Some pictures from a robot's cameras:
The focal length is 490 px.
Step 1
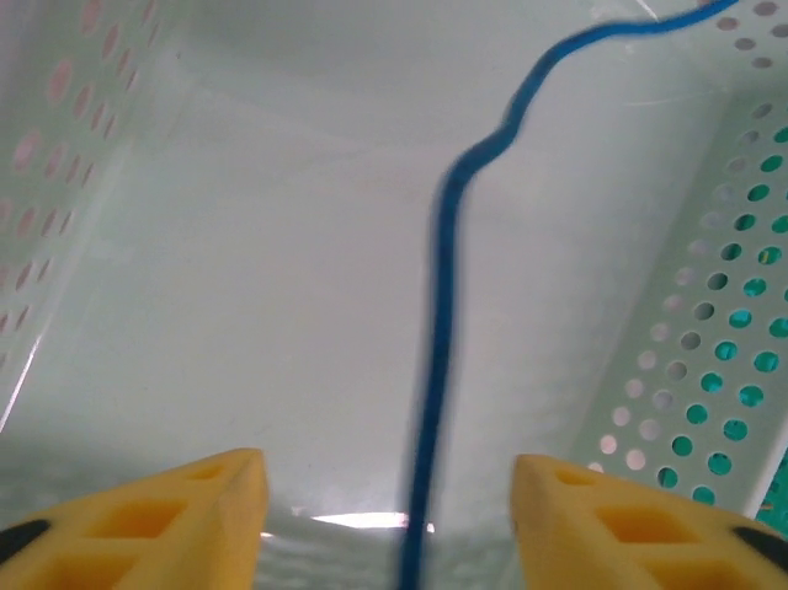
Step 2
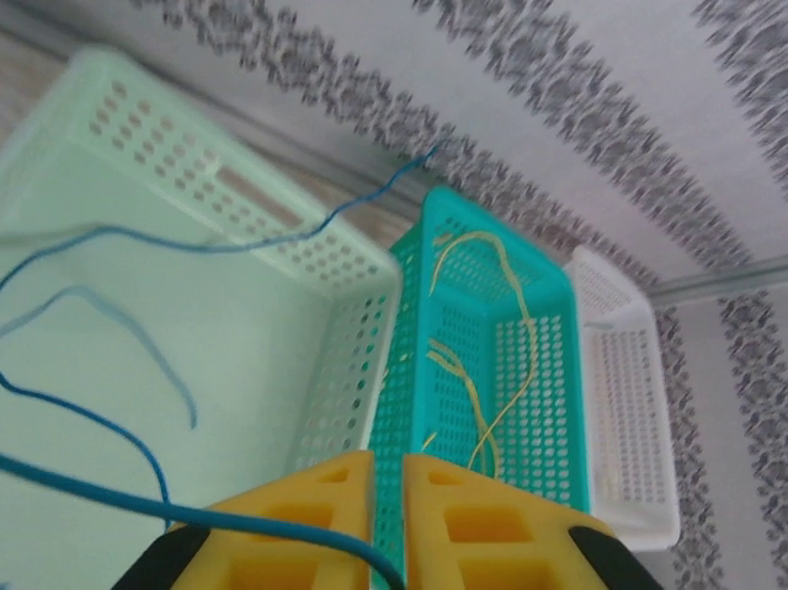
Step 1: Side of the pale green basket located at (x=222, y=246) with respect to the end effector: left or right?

left

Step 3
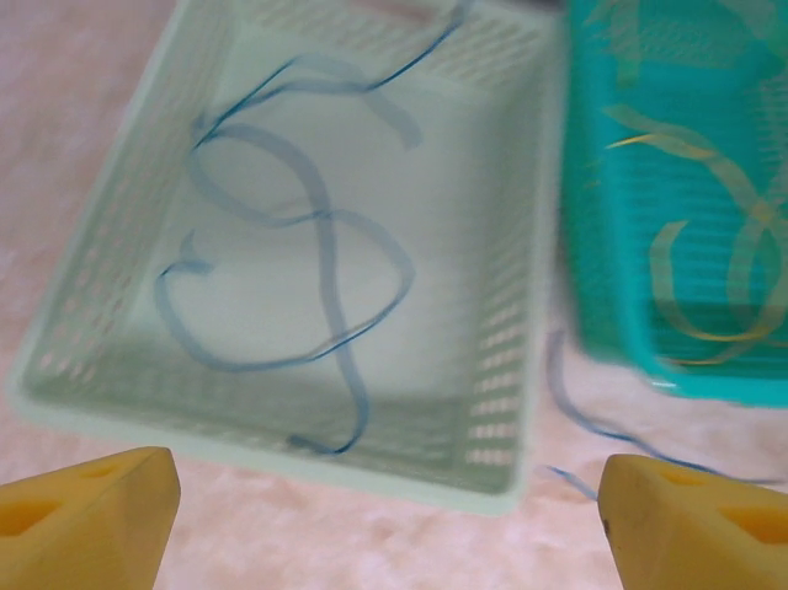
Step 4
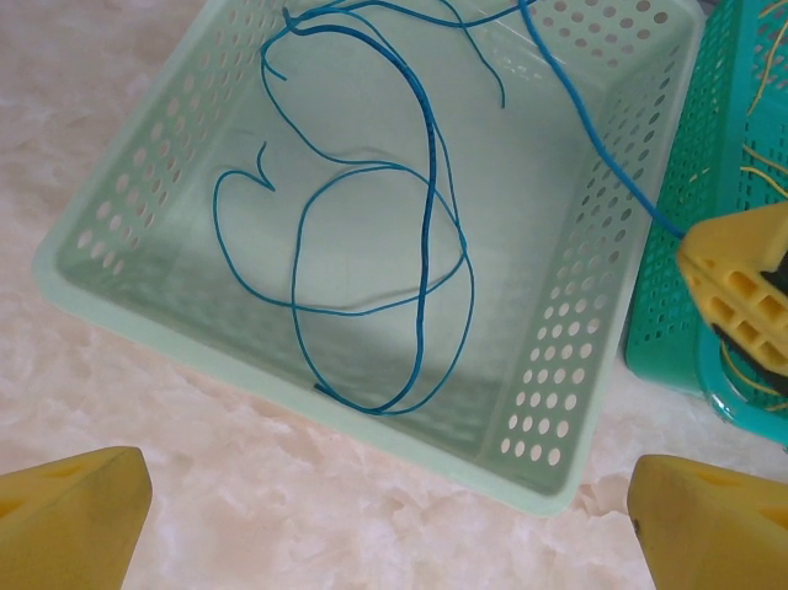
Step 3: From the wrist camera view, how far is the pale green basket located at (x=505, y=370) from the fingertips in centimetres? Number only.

20.4

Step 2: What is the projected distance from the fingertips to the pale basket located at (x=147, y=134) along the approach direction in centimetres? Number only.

24.8

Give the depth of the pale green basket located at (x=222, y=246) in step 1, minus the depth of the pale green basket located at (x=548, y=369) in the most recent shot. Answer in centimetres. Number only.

-11.0

